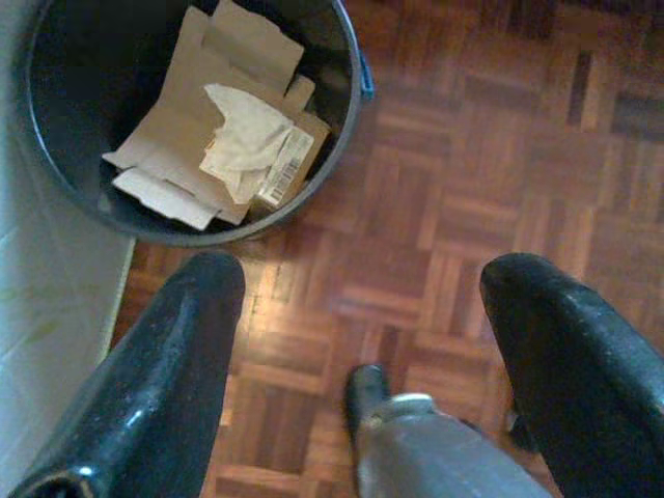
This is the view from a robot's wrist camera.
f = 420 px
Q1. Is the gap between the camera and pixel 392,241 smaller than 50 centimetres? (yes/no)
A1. no

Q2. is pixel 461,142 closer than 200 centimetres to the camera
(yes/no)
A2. yes

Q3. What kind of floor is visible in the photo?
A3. It is a reddish-brown wooden parquet floor.

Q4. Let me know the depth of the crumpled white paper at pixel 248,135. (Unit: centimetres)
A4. approximately 51.5 centimetres

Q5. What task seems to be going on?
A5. The gripper seems to be picking up or dropping trash near a bin.

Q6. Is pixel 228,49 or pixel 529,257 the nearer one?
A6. pixel 529,257

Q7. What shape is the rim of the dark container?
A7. Round

